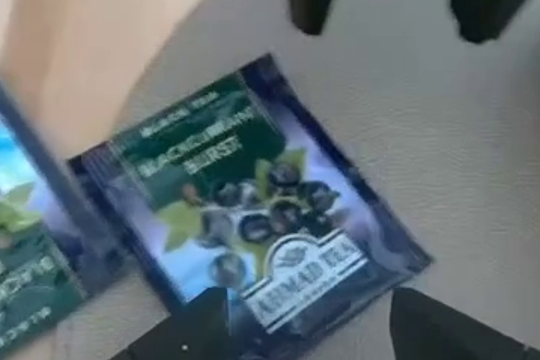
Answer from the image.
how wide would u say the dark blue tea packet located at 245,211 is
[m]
Somewhere near 0.064m.
